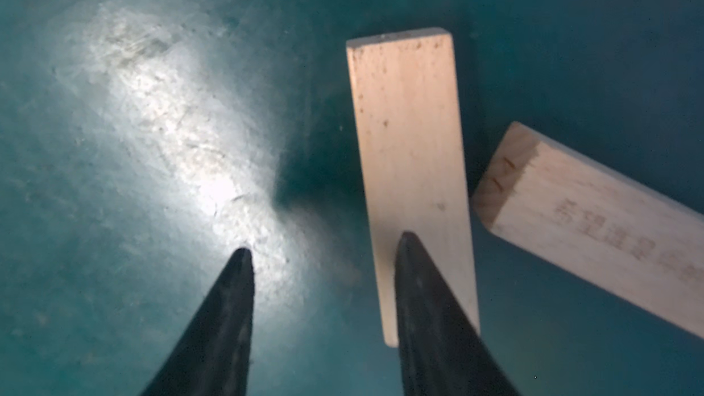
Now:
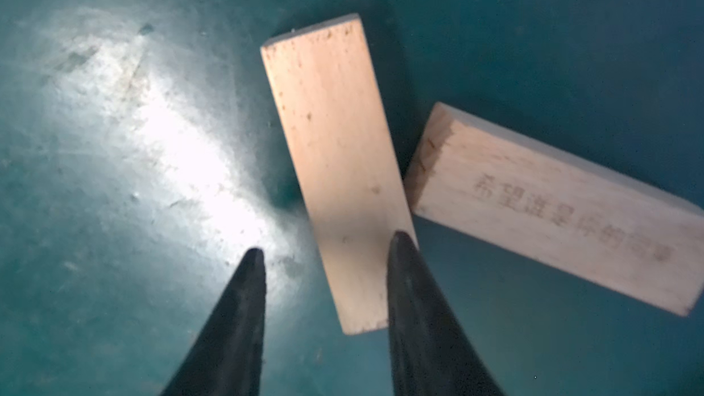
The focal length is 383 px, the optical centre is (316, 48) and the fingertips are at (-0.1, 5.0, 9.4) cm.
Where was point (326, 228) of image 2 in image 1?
[384, 239]
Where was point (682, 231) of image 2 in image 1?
out of view
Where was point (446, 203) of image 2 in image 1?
[523, 225]
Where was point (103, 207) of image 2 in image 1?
[167, 194]
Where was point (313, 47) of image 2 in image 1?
[400, 55]
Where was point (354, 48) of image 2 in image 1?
[441, 61]
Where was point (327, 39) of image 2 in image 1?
[415, 49]
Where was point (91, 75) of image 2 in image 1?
[171, 63]
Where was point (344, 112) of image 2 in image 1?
[421, 124]
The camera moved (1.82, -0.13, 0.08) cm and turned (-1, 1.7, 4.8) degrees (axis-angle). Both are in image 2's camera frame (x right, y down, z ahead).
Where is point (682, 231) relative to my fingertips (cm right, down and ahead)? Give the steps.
Same point in image 1: out of view, so can't triangulate
Depth by eye ≈ 9.2 cm
Right of the camera ≈ 8.8 cm
Down from the camera ≈ 4.2 cm
From the fingertips = (right, down, depth) - fingertips = (8.8, 4.2, 9.2) - (-0.1, 5.0, 9.4) = (8.9, -0.8, -0.2) cm
Would the fingertips close on that exact spot? no
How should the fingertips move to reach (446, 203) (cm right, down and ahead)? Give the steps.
Same point in image 1: (523, 225)
Lens distortion: small
Corrected for the turn = (523, 225) rotated by (1, -1.7, -4.8) degrees = (520, 197)
Shift in x = 520 - 446 = 74 px
Pixels from centre = 520 - 316 = 204 px
Depth = (focal length · move right - pixels from centre · move ahead) / shift = (383 · 1.82 - 204 · 0.08) / 74 = (697.06 - 16.32) / 74 = 680.74 / 74 = 9.2 cm
Right of the camera ≈ 3.1 cm
Down from the camera ≈ 3.5 cm
From the fingertips = (right, down, depth) - fingertips = (3.1, 3.5, 9.2) - (-0.1, 5.0, 9.4) = (3.2, -1.5, -0.2) cm
Would the fingertips close on that exact spot? maybe
